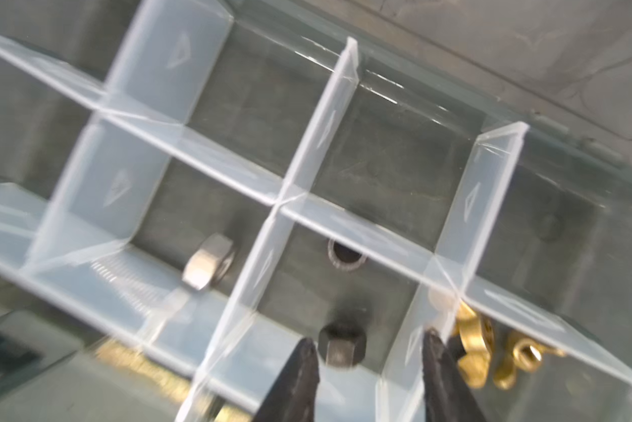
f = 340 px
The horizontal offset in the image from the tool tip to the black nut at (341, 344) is 1.3 cm left.
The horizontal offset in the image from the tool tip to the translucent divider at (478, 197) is 4.3 cm right.
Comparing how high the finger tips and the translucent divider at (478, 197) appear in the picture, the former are lower.
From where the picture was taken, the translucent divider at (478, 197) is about 13.8 cm away.
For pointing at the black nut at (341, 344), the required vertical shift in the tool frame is down.
